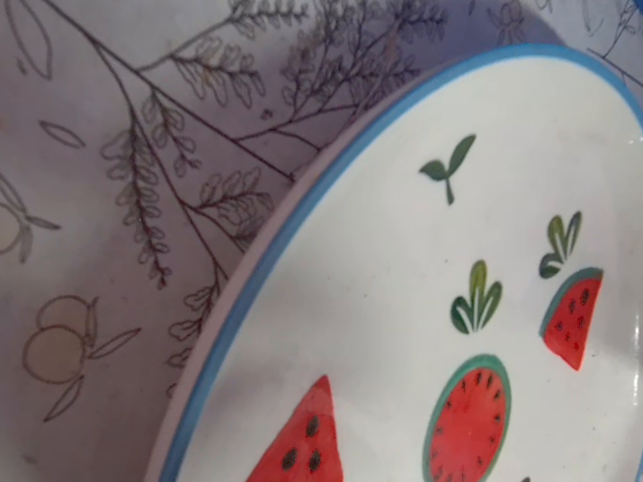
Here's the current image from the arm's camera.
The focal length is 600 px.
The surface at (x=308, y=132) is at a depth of 0.12 m.
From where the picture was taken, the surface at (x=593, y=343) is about 0.20 m away.
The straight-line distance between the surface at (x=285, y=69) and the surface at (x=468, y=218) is 0.06 m.
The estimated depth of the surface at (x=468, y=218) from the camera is 0.14 m.
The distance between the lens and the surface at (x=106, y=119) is 0.10 m.
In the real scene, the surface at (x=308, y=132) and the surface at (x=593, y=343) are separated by 0.14 m, point to point.
